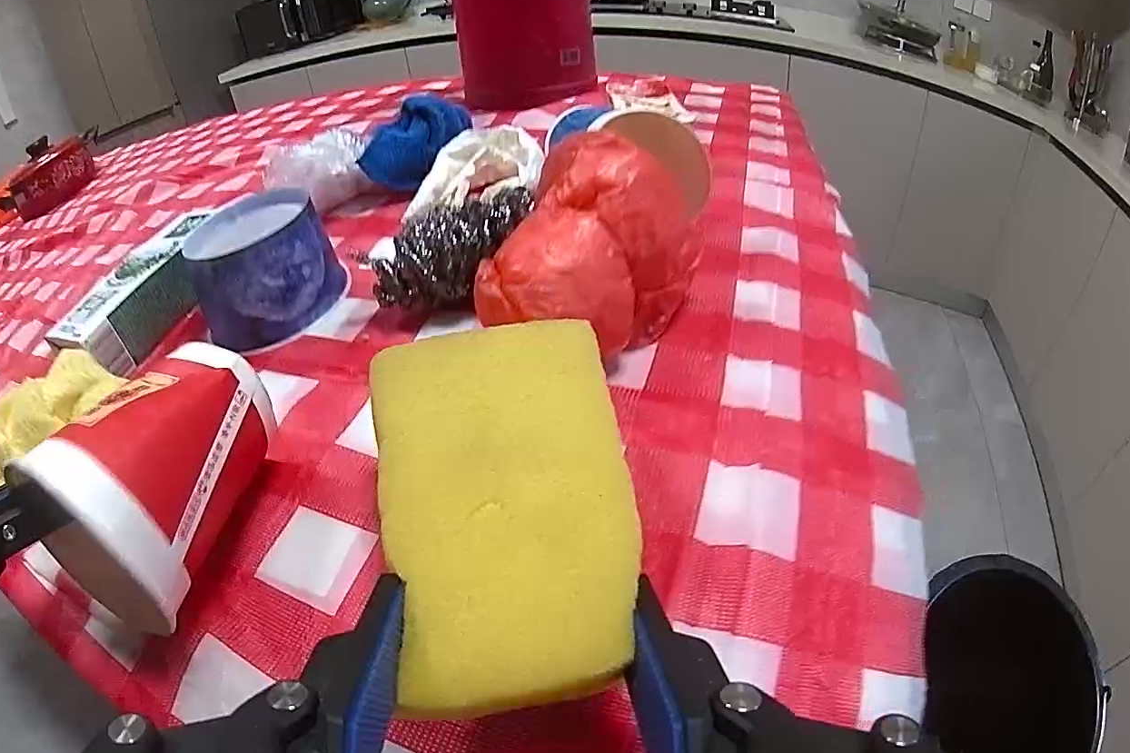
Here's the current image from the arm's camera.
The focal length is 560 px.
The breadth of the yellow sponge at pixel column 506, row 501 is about 5.5cm.
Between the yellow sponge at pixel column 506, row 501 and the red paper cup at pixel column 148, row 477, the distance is 10.1cm.
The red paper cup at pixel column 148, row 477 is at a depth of 13.2cm.
